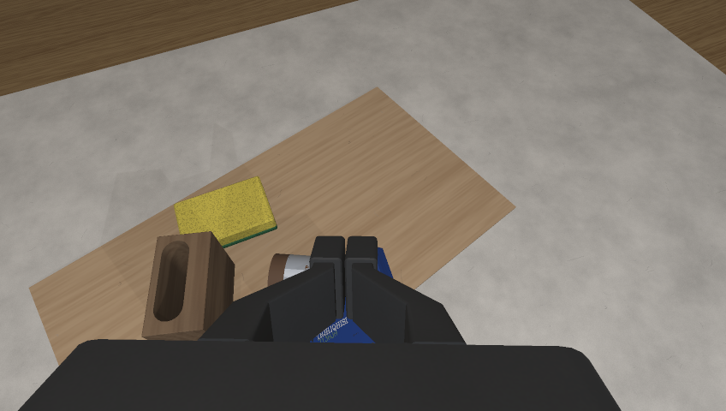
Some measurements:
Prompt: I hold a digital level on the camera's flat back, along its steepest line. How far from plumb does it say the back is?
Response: 59 degrees

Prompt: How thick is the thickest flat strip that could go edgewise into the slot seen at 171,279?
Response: 1.0 in

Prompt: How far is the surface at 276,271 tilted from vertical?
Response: 84 degrees

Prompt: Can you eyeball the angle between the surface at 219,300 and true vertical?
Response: 0 degrees

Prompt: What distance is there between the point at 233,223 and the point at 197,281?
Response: 4.1 in

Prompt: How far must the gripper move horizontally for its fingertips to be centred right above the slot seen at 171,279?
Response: 6.9 in

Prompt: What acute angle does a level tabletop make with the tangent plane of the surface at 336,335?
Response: 40 degrees

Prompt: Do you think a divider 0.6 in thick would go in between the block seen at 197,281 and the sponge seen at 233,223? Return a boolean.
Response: false

